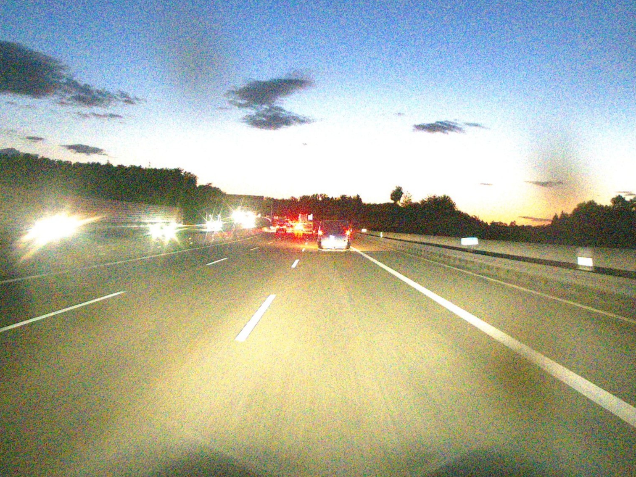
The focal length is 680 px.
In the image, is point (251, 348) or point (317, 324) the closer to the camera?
point (251, 348)

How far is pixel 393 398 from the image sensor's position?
623 cm

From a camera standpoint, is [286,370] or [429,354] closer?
[286,370]

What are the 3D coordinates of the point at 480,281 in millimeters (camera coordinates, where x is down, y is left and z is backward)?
(1254, -4950, -20522)

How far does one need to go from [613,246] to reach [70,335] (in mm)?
13216

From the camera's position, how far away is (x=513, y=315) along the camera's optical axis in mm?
12418

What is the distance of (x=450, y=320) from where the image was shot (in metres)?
11.7

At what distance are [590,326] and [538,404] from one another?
223 inches

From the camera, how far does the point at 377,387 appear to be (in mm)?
6703

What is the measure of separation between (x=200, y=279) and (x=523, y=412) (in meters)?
15.2

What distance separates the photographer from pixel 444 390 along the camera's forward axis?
21.5ft

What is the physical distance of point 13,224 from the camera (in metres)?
64.9

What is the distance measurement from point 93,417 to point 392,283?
14811 millimetres

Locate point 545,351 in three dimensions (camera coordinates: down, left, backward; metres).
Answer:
(1.40, -2.97, -8.78)

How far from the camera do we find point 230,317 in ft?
38.4

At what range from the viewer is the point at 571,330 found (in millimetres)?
10710

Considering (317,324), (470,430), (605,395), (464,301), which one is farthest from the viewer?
(464,301)

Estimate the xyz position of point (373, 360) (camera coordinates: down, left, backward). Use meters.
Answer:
(1.39, -0.66, -8.11)

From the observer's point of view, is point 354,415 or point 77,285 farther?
point 77,285

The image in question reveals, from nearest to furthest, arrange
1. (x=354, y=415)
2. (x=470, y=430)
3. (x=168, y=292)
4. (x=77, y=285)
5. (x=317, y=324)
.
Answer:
1. (x=470, y=430)
2. (x=354, y=415)
3. (x=317, y=324)
4. (x=168, y=292)
5. (x=77, y=285)

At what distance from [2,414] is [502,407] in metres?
4.18

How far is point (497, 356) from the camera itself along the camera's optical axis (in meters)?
8.46

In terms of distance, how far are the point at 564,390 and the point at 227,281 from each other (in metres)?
13.4
